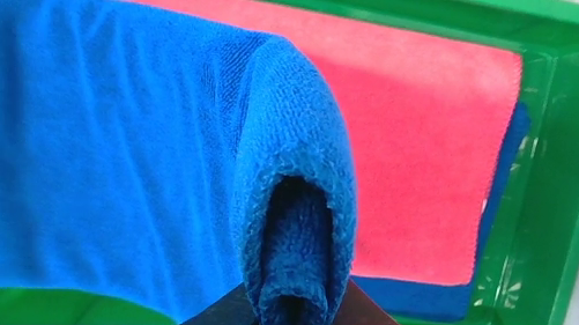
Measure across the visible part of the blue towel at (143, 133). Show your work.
True span ≈ 12.9 cm
Endpoints: (107, 294), (171, 13)
Apparent span = √((171 - 107)² + (294 - 13)²) = 288 px
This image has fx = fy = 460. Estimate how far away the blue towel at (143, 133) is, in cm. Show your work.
Depth = focal length · true span / apparent span = 460 · 12.9 / 288 = 20.6 cm
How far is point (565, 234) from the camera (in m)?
0.29
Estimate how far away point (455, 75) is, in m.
0.29
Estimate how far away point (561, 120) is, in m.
0.31
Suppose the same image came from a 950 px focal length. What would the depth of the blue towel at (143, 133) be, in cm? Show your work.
Depth = focal length · true span / apparent span = 950 · 12.9 / 288 = 42.6 cm
